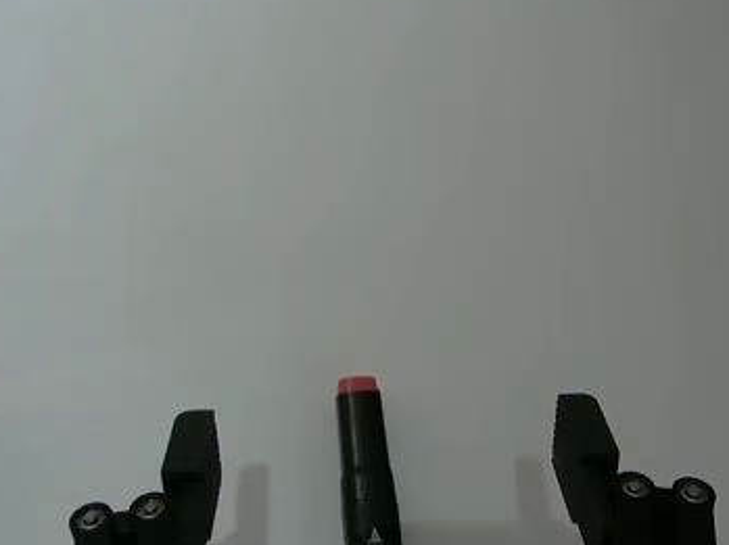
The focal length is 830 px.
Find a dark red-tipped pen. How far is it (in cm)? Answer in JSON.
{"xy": [368, 489], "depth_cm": 23.8}
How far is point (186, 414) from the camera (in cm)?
16.5
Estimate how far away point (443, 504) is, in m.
0.26
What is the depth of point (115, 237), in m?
0.29
